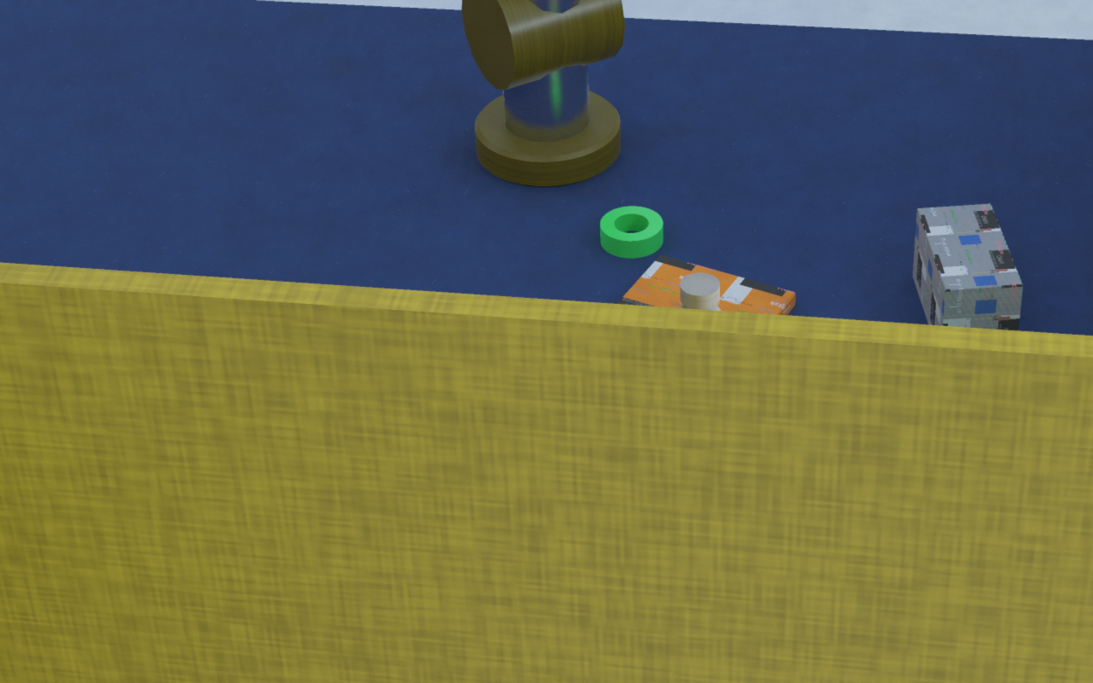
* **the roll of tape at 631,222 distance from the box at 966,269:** 1 foot
